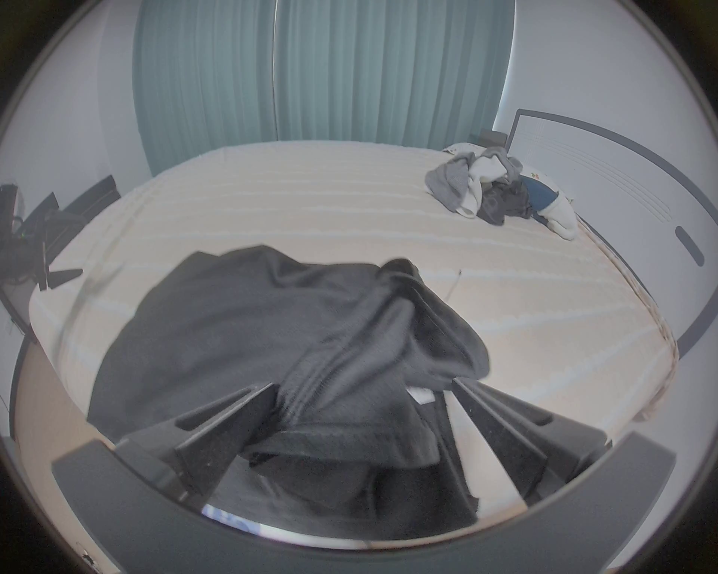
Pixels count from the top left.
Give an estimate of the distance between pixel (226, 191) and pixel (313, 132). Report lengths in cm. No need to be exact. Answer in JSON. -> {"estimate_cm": 131}
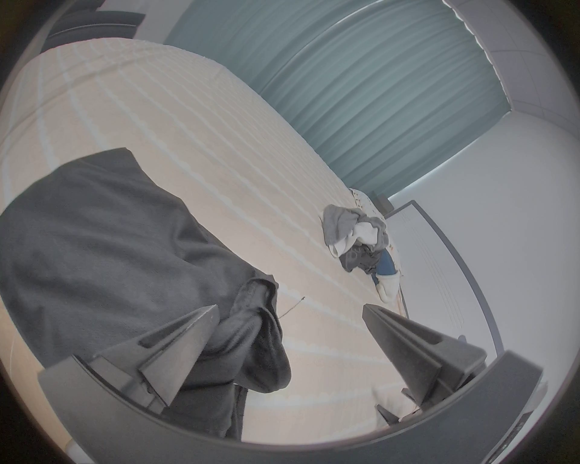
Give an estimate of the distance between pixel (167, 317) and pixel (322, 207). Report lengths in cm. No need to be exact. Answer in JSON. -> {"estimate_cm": 51}
